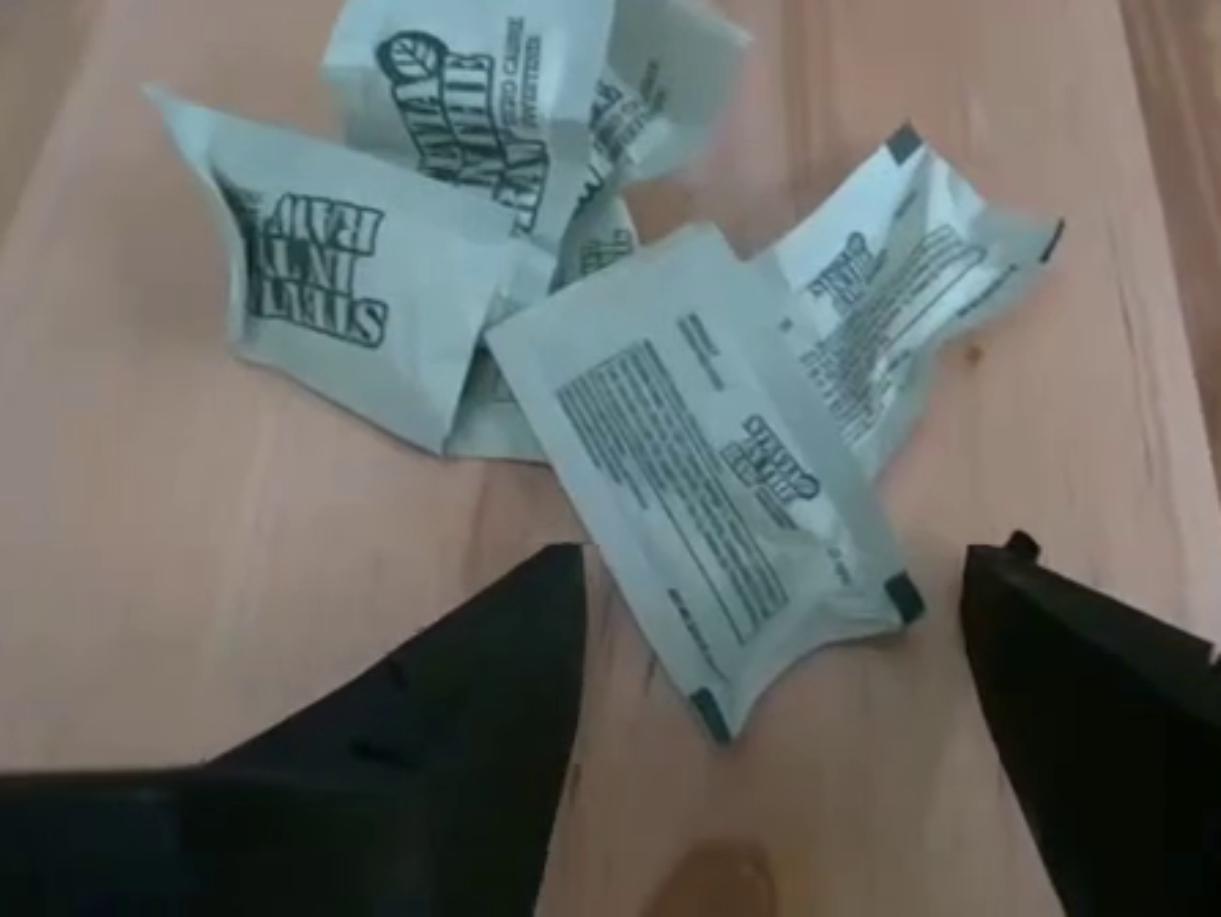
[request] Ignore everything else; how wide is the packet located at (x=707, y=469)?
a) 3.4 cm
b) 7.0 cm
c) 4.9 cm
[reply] a) 3.4 cm
